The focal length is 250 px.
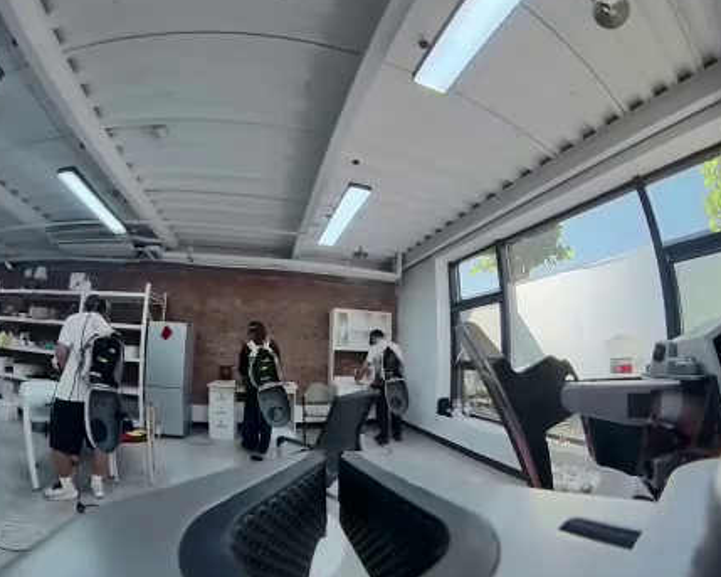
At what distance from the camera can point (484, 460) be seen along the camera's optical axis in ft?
7.408

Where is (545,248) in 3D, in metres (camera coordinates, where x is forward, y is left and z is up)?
(2.495, -2.014, 0.488)

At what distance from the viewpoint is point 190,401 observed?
9.518 feet

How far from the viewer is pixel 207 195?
2.530m

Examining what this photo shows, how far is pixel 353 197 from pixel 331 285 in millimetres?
2253

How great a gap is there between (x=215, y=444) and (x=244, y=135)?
3.330 m

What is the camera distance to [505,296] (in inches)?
111.07

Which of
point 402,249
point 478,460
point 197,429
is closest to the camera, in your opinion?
point 478,460

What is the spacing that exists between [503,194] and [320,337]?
3180 millimetres

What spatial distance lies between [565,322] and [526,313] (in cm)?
46.8

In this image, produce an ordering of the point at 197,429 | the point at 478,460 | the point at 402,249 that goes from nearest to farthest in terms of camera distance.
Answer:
the point at 478,460 → the point at 197,429 → the point at 402,249

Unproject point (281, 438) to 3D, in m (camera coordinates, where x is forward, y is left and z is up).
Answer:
(1.402, 0.504, -0.962)

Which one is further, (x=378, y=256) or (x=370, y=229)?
(x=378, y=256)

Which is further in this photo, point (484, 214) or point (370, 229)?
point (370, 229)

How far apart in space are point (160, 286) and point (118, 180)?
78.56 inches

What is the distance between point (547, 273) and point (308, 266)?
3.106 metres

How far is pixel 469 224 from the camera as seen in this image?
2998mm

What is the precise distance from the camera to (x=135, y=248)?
280.7cm

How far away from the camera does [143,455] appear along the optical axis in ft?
5.691

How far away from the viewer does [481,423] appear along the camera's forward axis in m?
2.628

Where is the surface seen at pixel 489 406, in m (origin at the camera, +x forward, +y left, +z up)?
(2.783, -1.646, -1.415)

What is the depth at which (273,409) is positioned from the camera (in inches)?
90.66

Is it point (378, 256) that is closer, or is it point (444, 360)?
point (444, 360)
